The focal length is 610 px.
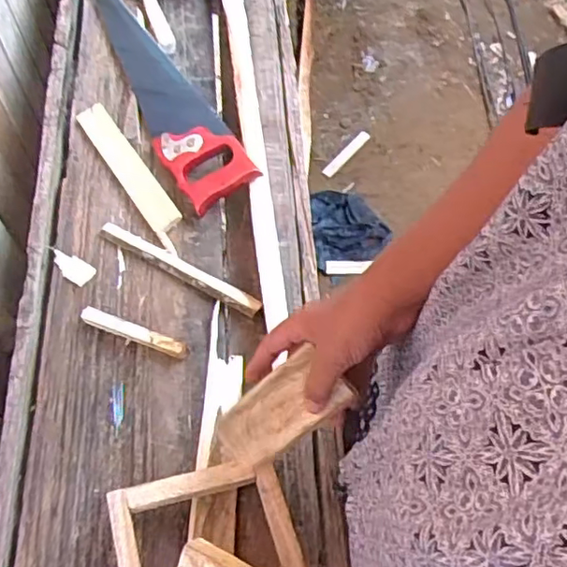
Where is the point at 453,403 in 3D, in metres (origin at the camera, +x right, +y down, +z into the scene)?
(0.079, 0.056, 0.287)

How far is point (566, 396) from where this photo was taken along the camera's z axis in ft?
0.739

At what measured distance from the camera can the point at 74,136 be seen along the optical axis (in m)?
0.824

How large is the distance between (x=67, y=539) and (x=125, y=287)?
272 mm

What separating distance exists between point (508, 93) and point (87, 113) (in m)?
1.305

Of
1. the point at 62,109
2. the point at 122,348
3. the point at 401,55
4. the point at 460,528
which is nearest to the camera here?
the point at 460,528

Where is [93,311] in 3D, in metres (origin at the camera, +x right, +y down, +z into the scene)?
(-0.207, 0.030, 0.666)

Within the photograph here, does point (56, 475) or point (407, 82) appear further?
point (407, 82)

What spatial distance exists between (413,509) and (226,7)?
83.1 cm

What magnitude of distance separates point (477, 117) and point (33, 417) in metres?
1.387

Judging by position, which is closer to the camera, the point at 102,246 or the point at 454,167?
the point at 102,246

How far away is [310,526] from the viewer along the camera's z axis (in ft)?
1.871

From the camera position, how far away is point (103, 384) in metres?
0.651

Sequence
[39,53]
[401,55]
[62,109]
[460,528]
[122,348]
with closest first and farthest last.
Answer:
[460,528]
[122,348]
[62,109]
[39,53]
[401,55]

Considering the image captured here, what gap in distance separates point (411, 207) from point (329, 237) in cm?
21.5

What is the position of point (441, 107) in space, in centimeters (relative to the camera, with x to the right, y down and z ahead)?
(41.5, -46.4, 162.4)

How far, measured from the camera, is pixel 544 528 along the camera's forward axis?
0.201m

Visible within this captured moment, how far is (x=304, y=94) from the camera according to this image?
1670 mm

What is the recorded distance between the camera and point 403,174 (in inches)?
58.33

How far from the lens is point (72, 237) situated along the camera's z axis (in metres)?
0.740

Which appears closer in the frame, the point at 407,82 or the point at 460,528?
the point at 460,528

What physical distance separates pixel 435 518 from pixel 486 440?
0.155ft

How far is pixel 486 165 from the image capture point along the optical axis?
0.406 meters
